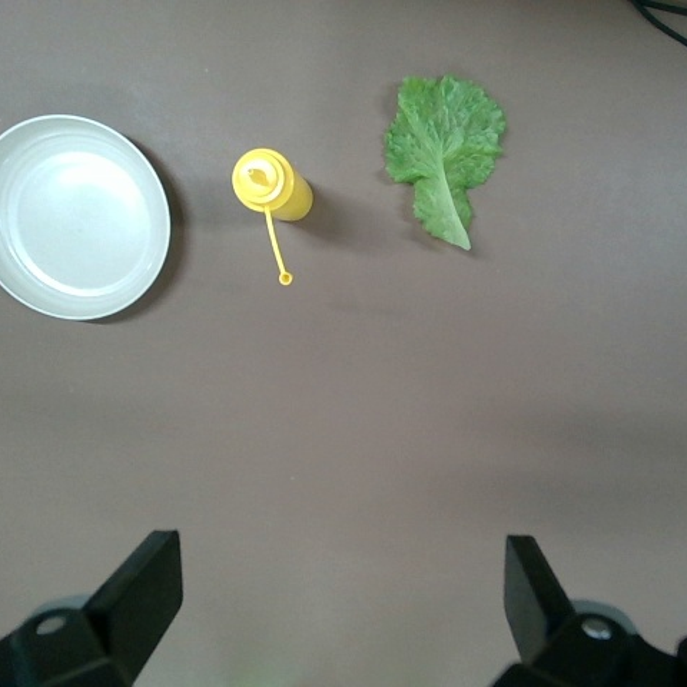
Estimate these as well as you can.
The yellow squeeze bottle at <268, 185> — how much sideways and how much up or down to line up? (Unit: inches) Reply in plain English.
Jog 2.9 in left and 5.9 in up.
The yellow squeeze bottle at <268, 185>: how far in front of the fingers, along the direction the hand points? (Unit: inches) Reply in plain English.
Something like 10.8 in.
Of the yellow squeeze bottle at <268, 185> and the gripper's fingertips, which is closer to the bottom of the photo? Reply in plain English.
The gripper's fingertips are closer to the bottom edge than the yellow squeeze bottle at <268, 185>.
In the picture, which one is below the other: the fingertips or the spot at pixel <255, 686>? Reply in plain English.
In the picture, the spot at pixel <255, 686> is below the fingertips.
